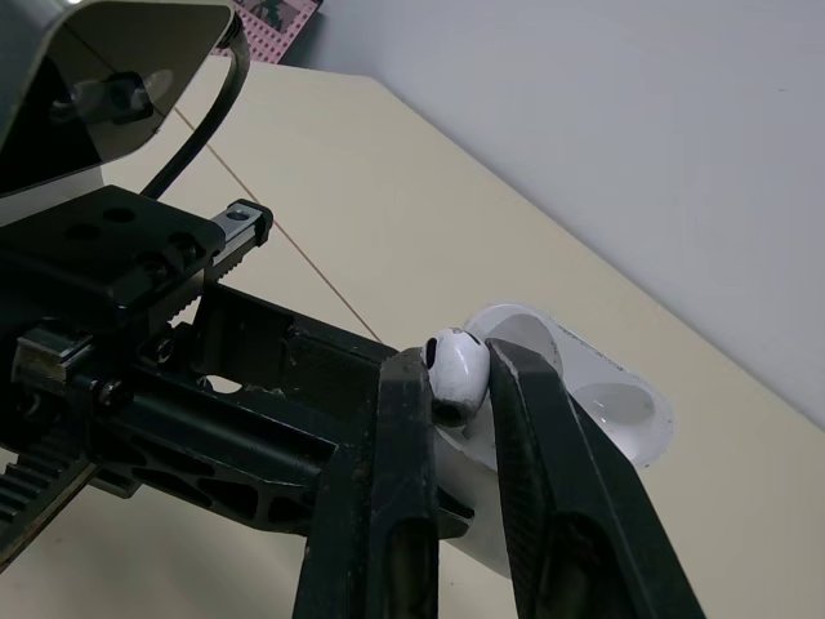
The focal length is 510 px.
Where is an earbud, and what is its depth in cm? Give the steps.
Pixel: (456, 360)
Endpoints: (455, 329), (455, 426)
Apparent size = 426 - 329 = 97 px
Real size ≈ 1.8 cm
Distance from the camera = focal length × real size / apparent size = 510 × 1.8 / 97 = 9.5 cm
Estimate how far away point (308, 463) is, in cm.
9.6
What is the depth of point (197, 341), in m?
0.128
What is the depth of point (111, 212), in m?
0.107
